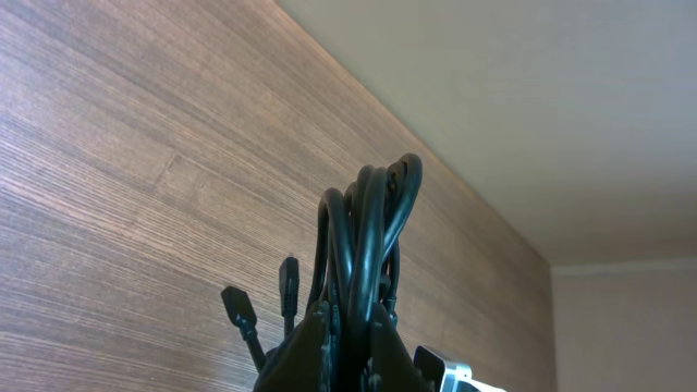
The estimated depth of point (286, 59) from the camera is 48.7 cm.
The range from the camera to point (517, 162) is 66.6 cm.
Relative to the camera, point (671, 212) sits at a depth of 68.4 cm.
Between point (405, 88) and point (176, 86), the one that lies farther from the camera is point (405, 88).
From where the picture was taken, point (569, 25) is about 43.8 cm away.
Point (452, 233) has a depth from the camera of 66.5 cm.
